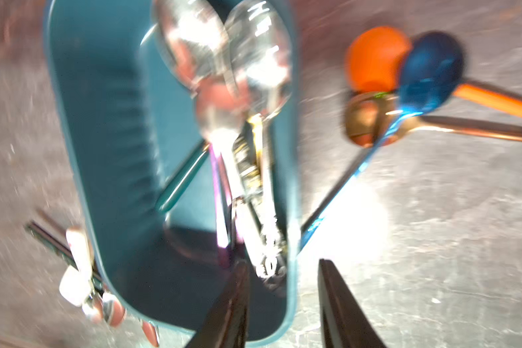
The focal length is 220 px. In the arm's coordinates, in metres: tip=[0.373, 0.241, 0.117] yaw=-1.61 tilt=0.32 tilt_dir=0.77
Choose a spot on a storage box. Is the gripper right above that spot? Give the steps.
Storage box: at (82, 125)
Spot straight below the gripper: (300, 222)
Offset right in the image ≈ -0.160 m
Offset up in the image ≈ 0.047 m
Image right, in the arm's axes = (cos(yaw), sin(yaw)) = (cos(-1.61), sin(-1.61)) = (-0.039, -0.999)
Image up, in the arm's axes = (-sin(yaw), cos(yaw)) = (0.999, -0.039)
Move = offset right × image right + offset up × image up = -0.160 × (-0.039, -0.999) + 0.047 × (0.999, -0.039) = (0.053, 0.158) m
Target = tip + move = (0.373, 0.241) + (0.053, 0.158) = (0.426, 0.399) m
Distance to move = √(0.053² + 0.158²) = 0.167 m
Lined up (within 0.02 m)? 0.167 ≥ 0.02, so no
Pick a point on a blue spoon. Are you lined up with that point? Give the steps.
Blue spoon: at (430, 69)
Spot straight below the gripper: (300, 222)
Offset right in the image ≈ 0.076 m
Offset up in the image ≈ 0.083 m
Image right, in the arm's axes = (cos(yaw), sin(yaw)) = (cos(-1.61), sin(-1.61)) = (-0.039, -0.999)
Image up, in the arm's axes = (-sin(yaw), cos(yaw)) = (0.999, -0.039)
Move = offset right × image right + offset up × image up = 0.076 × (-0.039, -0.999) + 0.083 × (0.999, -0.039) = (0.080, -0.079) m
Target = tip + move = (0.373, 0.241) + (0.080, -0.079) = (0.453, 0.162) m
Distance to move = √(0.080² + (-0.079)²) = 0.112 m
Lined up (within 0.02 m)? 0.112 ≥ 0.02, so no
